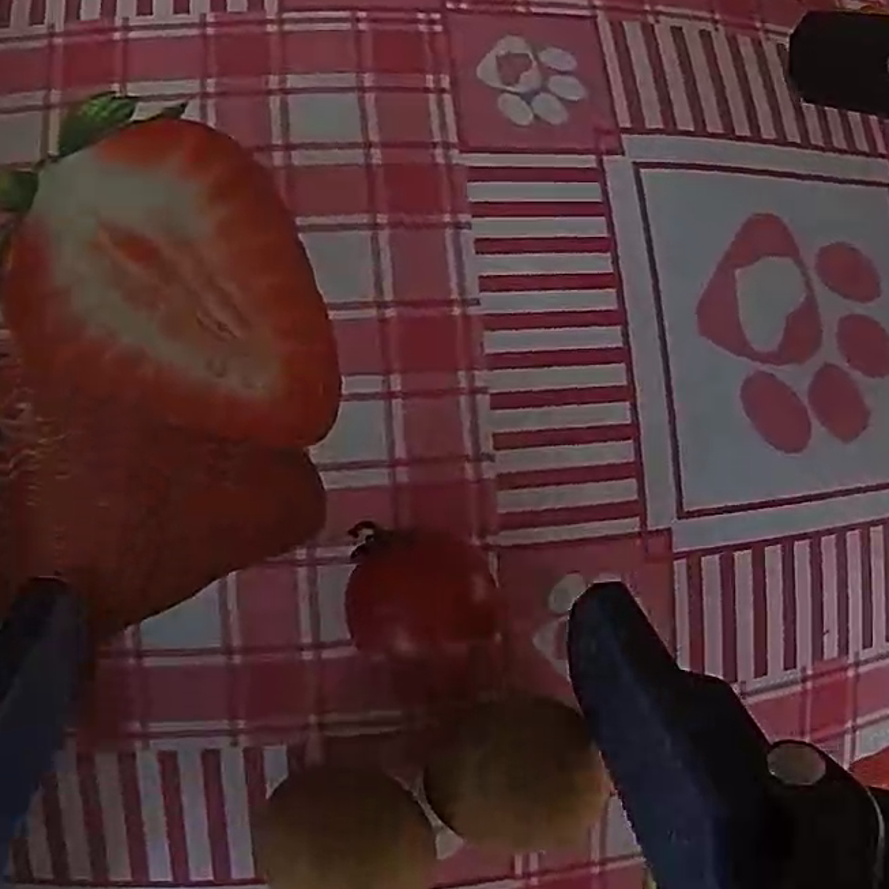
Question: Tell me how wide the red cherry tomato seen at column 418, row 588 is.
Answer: Just about 0.9 in.

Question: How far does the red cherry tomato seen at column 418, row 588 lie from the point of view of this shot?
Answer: 4.4 in, roughly.

